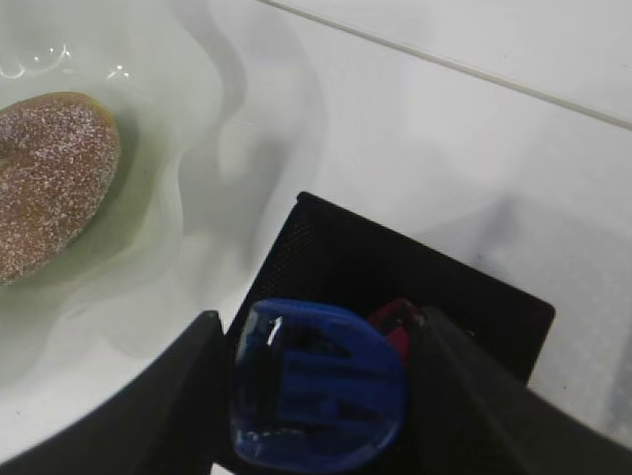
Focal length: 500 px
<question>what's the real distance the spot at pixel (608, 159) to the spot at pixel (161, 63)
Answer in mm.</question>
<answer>I'd say 219 millimetres.</answer>
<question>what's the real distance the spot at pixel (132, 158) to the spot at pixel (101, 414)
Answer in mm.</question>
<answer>I'd say 210 millimetres.</answer>
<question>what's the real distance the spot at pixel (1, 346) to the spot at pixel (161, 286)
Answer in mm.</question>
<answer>I'd say 74 millimetres.</answer>
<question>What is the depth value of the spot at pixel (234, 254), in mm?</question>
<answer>250 millimetres from the camera.</answer>
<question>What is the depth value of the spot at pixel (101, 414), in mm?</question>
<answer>Its depth is about 78 millimetres.</answer>
